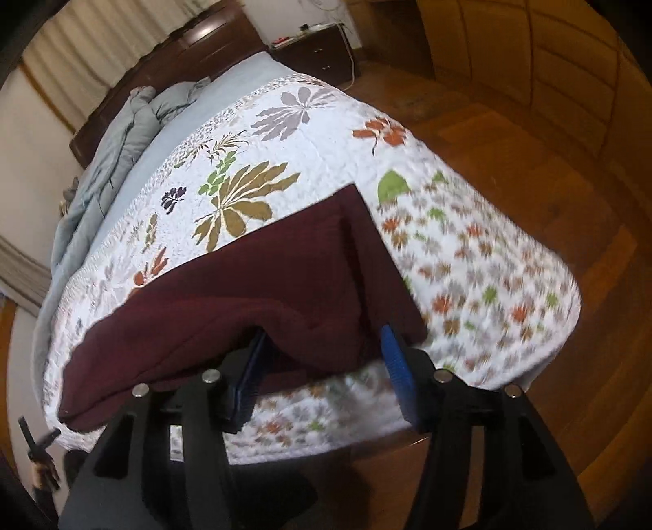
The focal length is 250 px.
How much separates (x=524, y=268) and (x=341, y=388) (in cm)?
15.0

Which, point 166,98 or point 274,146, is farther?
point 166,98

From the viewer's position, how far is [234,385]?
0.074 metres

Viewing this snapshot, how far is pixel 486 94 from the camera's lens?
797 mm

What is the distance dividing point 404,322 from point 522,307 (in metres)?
0.081

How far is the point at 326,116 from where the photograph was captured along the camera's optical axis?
28.7cm

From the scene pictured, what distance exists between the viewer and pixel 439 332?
138 millimetres

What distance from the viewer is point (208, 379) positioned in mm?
73

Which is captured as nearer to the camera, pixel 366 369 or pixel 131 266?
pixel 366 369

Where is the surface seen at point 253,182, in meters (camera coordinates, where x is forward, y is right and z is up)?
(0.269, -0.086, 0.098)

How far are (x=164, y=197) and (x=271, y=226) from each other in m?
0.353

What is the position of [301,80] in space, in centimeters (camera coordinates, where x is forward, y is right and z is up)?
(43.7, -5.8, 41.0)

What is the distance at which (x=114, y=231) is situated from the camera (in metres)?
0.625

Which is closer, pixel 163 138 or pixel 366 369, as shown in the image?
pixel 366 369

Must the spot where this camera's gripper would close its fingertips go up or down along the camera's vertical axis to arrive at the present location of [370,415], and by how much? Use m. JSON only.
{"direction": "down", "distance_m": 0.062}

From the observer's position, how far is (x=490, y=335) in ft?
0.410

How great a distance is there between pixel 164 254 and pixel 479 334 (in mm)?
373

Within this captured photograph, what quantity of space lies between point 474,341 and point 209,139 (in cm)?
56.0

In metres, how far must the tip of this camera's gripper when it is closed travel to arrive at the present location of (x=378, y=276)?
0.051

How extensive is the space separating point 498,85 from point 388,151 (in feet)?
3.614

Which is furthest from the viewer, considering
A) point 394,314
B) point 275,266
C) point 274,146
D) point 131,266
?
point 131,266

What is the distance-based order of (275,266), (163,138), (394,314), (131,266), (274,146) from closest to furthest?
1. (394,314)
2. (275,266)
3. (274,146)
4. (131,266)
5. (163,138)

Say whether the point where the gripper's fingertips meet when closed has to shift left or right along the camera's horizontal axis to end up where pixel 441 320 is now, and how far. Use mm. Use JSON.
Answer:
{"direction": "right", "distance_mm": 68}

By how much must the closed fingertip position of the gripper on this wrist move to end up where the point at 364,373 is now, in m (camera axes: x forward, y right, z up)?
(0.018, 0.022, -0.031)

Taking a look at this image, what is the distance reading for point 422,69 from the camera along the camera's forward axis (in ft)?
3.761

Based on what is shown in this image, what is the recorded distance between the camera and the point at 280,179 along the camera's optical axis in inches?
9.77

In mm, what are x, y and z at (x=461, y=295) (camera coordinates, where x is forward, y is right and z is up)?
(140, 83, -18)
